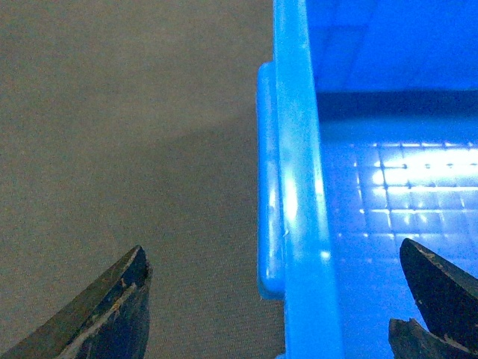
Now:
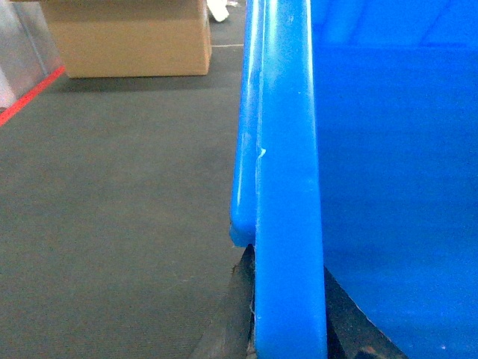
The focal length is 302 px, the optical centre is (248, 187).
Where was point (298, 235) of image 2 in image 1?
moved
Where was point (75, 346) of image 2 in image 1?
[168, 311]
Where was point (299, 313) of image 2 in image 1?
moved
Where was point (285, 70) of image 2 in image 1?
moved
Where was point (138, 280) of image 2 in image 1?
[227, 210]
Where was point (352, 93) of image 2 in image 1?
out of view
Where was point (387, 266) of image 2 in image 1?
out of view
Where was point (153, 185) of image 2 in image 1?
[204, 59]
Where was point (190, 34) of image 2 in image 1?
out of view
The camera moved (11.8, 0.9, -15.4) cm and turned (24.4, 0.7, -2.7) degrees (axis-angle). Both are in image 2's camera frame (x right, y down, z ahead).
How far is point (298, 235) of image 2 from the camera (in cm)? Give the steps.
Same point in image 1: it moved, so can't triangulate
Estimated depth ≈ 6.8 cm
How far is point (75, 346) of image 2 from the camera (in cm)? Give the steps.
Same point in image 1: (168, 311)
Lens distortion: small
With the camera's turn undone = (168, 311) rotated by (-24.4, -0.7, 2.7) degrees = (124, 502)
Shift in y = 502 − 346 = 156 px
Pixels from centre = 502 − 187 = 315 px
Depth = (focal length × move down − pixels from centre × move ahead) ÷ shift = (302 × 0.9 − 315 × (-15.4)) ÷ 156 = (271.8 − (-4851)) ÷ 156 = 5122.8 ÷ 156 = 32.8 cm
